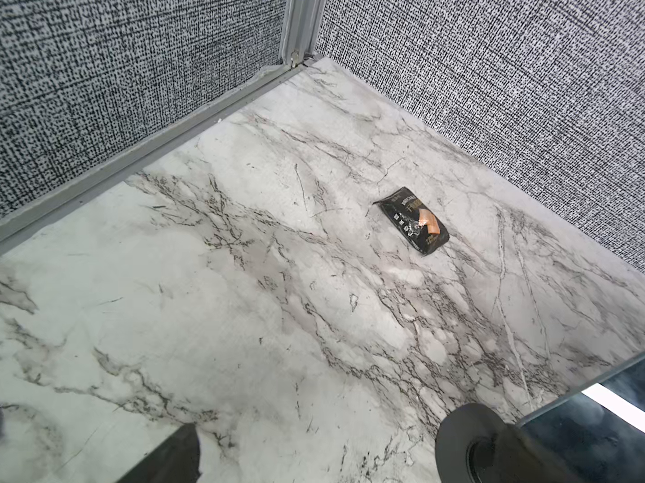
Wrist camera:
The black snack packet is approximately 3.6cm in width.
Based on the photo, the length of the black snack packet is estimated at 7.0cm.
